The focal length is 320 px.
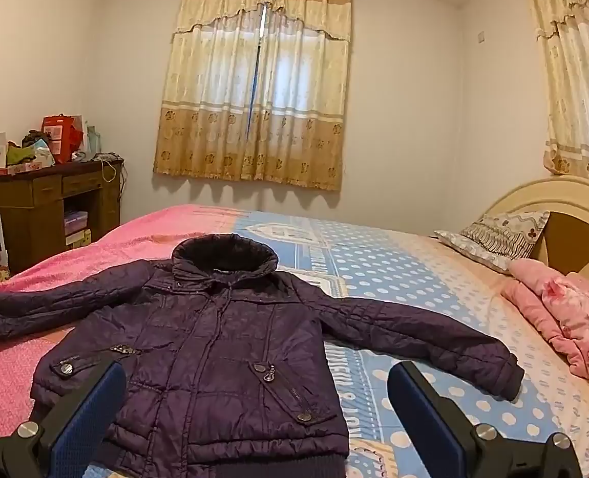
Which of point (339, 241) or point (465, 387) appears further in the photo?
point (339, 241)

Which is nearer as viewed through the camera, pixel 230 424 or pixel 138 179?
pixel 230 424

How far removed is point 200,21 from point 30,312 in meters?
2.441

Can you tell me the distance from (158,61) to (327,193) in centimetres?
170.0

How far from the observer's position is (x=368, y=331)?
0.539 meters

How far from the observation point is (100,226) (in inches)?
81.06

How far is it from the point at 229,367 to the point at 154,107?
7.761 ft

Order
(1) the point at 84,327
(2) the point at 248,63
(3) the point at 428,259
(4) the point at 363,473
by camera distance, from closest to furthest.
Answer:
(4) the point at 363,473 → (1) the point at 84,327 → (3) the point at 428,259 → (2) the point at 248,63

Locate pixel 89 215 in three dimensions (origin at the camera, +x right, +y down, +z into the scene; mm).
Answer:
(-1502, -210, 2002)

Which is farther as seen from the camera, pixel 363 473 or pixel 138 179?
pixel 138 179

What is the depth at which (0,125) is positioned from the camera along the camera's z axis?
1.285 m

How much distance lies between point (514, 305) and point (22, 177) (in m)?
2.275

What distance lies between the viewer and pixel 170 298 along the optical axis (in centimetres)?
56.7

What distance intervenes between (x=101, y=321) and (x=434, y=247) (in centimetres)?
138.9

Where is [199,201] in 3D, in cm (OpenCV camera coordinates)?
(-71.8, -29.2, 235.0)

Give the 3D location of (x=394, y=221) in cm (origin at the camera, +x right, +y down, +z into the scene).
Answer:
(76.3, -14.4, 235.4)

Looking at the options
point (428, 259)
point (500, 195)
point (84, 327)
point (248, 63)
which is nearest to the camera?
point (84, 327)

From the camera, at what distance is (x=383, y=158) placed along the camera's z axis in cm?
225.8

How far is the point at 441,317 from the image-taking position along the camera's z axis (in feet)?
1.821

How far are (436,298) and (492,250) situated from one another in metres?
0.793

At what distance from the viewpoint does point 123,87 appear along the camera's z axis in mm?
2107

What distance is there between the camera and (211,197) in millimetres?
2343

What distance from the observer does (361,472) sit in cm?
27.9
